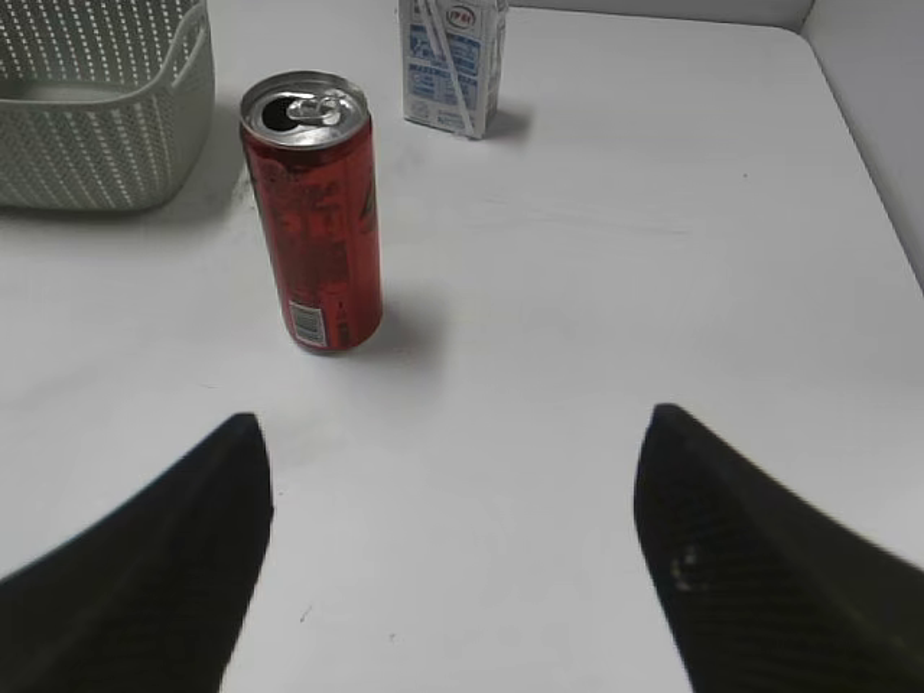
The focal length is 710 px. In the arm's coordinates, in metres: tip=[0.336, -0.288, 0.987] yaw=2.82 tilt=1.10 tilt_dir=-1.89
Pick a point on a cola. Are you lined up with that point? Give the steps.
Cola: pixel (314, 214)
Where the gripper would land, going straight down: below the image
Error right in the image ≈ -0.059 m
Error up in the image ≈ 0.171 m
Image right, in the arm's axes = (cos(yaw), sin(yaw)) = (cos(2.82), sin(2.82)) = (-0.949, 0.316)
Image up, in the arm's axes = (-sin(yaw), cos(yaw)) = (-0.316, -0.949)
Move = error right * image right + error up * image up = -0.059 * (-0.949, 0.316) + 0.171 * (-0.316, -0.949) = (0.002, -0.181) m
Goal = tip + move = (0.336, -0.288) + (0.002, -0.181) = (0.338, -0.469) m
Distance to move = sqrt(0.002^2 + (-0.181)^2) = 0.181 m
Lined up (within 0.02 m)? 0.181 >= 0.02, so no
